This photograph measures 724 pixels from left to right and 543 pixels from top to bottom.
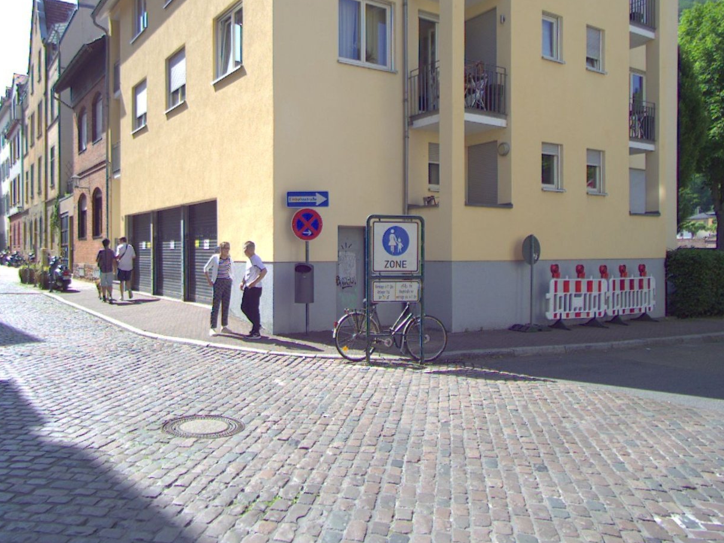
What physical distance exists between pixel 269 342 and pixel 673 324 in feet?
28.9

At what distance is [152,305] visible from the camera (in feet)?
44.7

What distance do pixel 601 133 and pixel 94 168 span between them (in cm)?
1723

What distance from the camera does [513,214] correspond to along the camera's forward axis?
13.0 m

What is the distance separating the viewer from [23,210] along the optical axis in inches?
1524

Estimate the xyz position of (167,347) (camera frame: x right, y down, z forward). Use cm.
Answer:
(-307, 115, 895)

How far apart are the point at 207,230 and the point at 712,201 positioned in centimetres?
3977

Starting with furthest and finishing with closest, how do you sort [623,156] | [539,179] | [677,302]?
1. [677,302]
2. [623,156]
3. [539,179]

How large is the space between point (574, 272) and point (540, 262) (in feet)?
2.79

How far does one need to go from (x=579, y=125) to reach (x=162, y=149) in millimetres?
10367

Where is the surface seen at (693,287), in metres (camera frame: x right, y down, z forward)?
(8.33, 0.38, 16.26)

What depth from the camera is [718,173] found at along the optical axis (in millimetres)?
42333

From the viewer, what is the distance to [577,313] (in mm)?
14518

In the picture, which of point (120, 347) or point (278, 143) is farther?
point (278, 143)

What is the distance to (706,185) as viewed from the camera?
42.9m

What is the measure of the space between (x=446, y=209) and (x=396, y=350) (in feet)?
11.8

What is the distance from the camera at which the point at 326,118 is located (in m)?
11.4

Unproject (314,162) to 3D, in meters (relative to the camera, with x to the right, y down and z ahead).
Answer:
(-0.95, -2.03, 11.26)

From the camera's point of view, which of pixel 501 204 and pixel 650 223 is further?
pixel 650 223

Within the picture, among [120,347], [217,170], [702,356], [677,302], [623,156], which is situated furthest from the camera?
[677,302]

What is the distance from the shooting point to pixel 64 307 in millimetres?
13741

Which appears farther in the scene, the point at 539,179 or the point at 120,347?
the point at 539,179

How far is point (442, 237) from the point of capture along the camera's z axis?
39.0 ft
